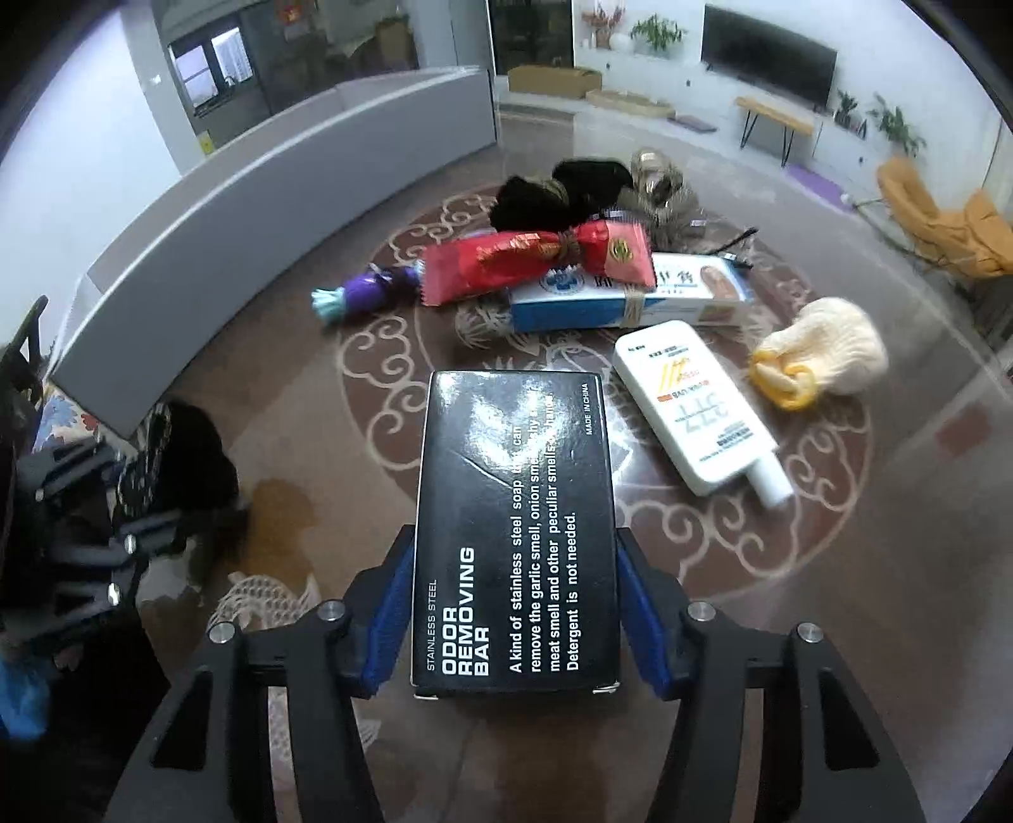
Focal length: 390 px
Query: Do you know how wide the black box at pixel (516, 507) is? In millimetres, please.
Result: 57 mm wide.
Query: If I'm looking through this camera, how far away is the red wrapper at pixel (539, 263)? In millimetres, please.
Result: 177 mm from the camera.
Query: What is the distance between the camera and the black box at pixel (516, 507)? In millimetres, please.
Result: That's 108 mm.
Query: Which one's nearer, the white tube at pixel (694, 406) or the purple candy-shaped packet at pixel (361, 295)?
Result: The closer one is the white tube.
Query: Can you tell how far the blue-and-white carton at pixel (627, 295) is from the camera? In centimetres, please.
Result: I'd estimate 18.4 cm.
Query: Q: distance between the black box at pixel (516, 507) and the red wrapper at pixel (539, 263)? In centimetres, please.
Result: 12.5 cm
